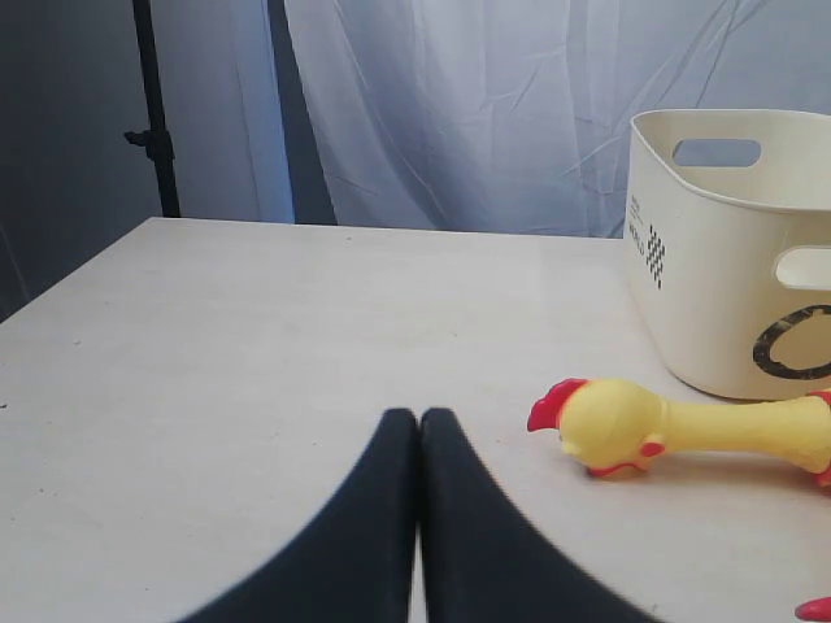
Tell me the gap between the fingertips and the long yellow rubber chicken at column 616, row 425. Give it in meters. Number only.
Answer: 0.259
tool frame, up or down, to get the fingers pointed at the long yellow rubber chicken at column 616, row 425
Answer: down
